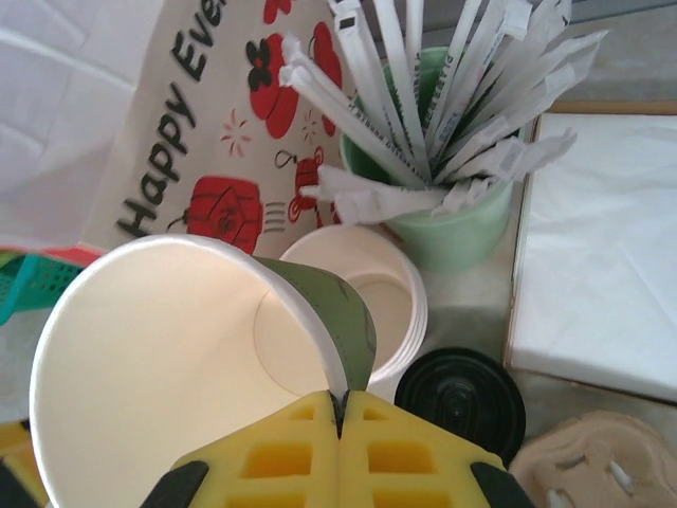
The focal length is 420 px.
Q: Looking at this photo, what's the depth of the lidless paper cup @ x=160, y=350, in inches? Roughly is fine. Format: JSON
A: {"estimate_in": 6}
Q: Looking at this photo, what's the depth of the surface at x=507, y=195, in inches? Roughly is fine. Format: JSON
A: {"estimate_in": 10}
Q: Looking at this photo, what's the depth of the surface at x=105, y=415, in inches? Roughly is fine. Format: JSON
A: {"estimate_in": 5}
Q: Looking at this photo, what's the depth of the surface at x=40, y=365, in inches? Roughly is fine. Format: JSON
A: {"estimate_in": 4}
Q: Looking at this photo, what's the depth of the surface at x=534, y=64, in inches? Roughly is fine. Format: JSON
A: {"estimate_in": 7}
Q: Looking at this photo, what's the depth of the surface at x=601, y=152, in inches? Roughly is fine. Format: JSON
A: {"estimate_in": 12}
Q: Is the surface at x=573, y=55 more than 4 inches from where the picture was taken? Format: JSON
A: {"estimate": true}
